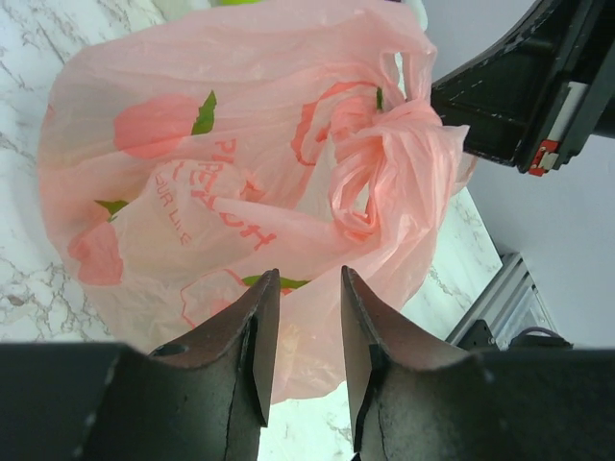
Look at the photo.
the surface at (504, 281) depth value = 0.67 metres
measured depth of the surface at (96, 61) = 0.24 metres
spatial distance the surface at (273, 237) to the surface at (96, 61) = 0.17 metres
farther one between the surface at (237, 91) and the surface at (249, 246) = the surface at (237, 91)
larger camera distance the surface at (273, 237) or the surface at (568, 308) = the surface at (568, 308)
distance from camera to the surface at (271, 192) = 0.23 metres
